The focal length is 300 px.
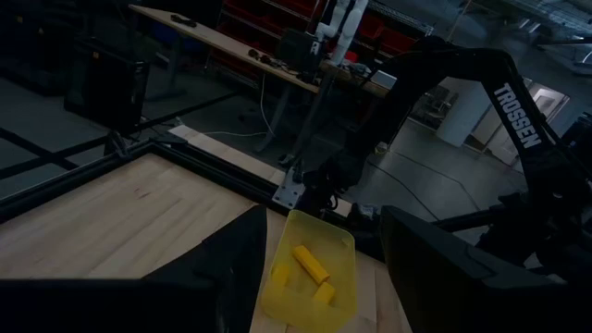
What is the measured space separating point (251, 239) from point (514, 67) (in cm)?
46.6

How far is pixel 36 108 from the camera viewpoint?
2.10 meters

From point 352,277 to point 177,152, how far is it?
447mm

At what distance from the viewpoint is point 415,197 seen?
129.01 inches

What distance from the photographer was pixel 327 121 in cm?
287.6

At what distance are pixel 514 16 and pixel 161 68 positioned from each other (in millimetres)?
4747

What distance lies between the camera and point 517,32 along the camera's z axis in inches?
162.47

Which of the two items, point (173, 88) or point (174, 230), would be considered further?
point (173, 88)

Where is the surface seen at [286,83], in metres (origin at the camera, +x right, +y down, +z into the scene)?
(-0.107, -0.783, 2.746)

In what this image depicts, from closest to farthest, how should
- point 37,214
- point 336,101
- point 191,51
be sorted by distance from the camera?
point 37,214
point 336,101
point 191,51

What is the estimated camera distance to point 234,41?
2.97 metres

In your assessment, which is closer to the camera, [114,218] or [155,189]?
[114,218]

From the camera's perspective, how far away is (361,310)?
48.8 centimetres

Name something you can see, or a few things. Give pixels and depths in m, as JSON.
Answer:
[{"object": "yellow tray", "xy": [310, 272], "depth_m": 0.495}]

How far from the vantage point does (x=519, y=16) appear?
4041mm

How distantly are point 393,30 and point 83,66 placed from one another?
3223mm

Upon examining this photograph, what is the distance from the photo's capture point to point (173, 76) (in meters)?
3.25

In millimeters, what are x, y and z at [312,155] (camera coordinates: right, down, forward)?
(137, -128, 2898)
